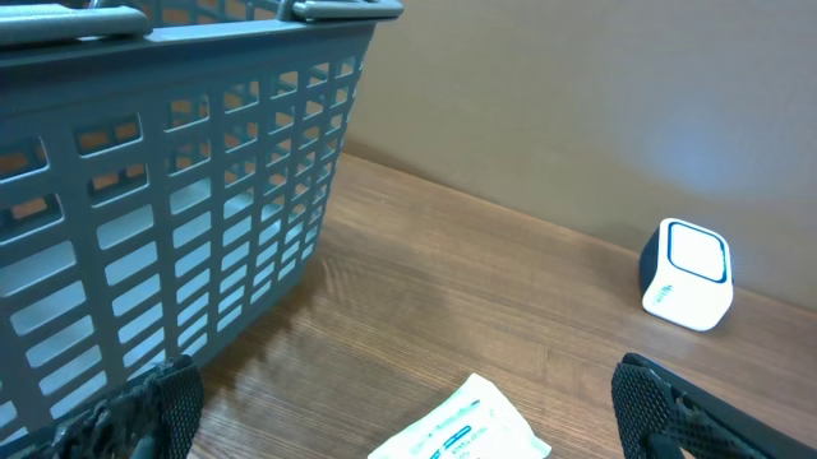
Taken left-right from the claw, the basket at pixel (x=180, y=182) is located 112 mm to the left.
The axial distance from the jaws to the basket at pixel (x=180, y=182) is 122 mm.
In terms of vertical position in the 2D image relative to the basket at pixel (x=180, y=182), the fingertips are further down.
